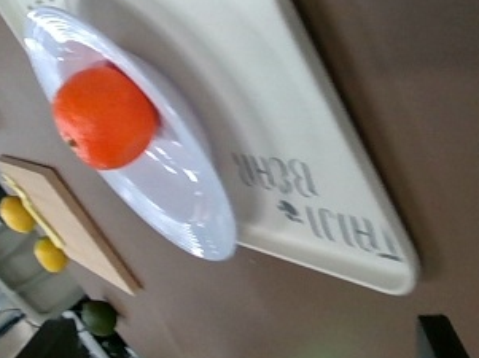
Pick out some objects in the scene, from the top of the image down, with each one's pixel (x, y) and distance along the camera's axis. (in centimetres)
orange fruit: [99, 110], 42.1 cm
white plate: [175, 186], 51.4 cm
yellow lemon: [51, 258], 124.3 cm
green avocado: [99, 319], 133.9 cm

